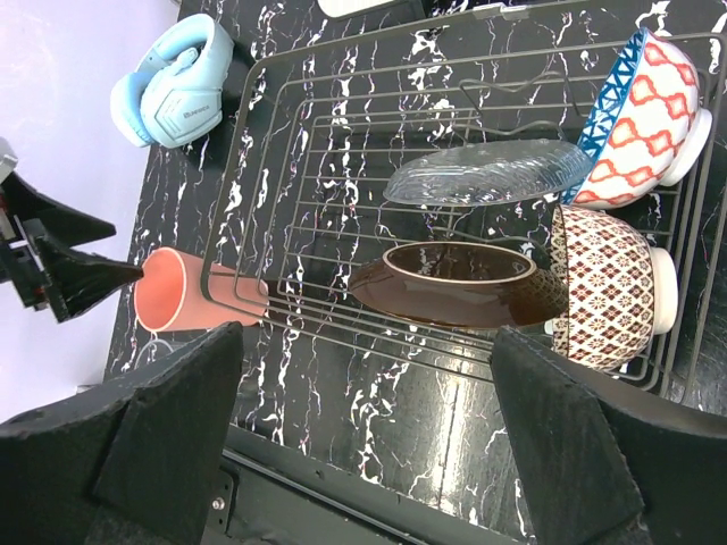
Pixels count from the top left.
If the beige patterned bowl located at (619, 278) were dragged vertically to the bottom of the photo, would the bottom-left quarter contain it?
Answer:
no
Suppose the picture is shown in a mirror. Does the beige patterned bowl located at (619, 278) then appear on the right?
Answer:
no
